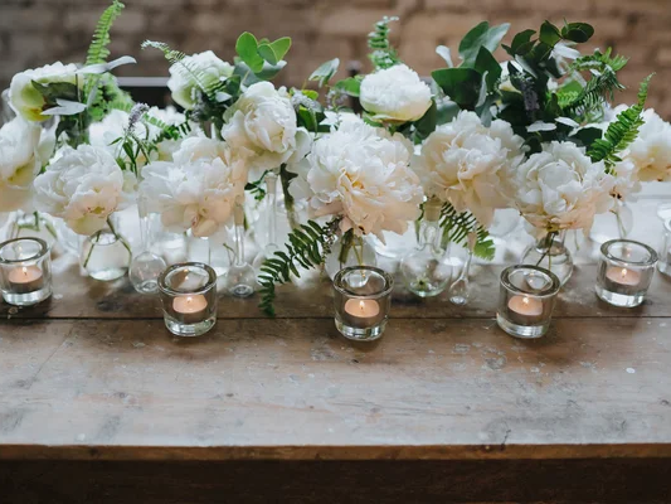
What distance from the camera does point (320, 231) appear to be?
1.08 m

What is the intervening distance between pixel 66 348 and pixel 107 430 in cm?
21

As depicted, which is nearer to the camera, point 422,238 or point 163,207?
point 163,207

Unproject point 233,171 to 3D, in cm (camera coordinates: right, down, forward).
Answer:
(-15, -12, 104)

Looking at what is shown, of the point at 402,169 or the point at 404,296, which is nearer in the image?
the point at 402,169

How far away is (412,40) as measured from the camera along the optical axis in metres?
2.97

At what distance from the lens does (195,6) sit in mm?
2913

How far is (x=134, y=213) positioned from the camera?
1458 mm

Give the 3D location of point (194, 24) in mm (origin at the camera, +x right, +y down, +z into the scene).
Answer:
(-590, -951, 2943)

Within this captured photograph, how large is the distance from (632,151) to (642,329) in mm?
301

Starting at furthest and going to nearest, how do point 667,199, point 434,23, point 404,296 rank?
point 434,23 > point 667,199 > point 404,296

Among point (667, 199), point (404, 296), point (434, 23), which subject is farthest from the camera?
point (434, 23)

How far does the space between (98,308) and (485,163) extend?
0.66 m

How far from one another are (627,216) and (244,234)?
730 millimetres

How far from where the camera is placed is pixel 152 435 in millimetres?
897

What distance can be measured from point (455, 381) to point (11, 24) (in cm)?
269

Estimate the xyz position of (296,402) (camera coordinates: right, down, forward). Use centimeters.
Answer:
(-5, 21, 96)

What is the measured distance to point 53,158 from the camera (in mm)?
1256

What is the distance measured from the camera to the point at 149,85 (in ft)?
5.95

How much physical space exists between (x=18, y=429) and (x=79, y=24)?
2.45 meters

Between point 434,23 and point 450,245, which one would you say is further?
point 434,23

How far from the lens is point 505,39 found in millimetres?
3094

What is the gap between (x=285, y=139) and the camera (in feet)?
3.43
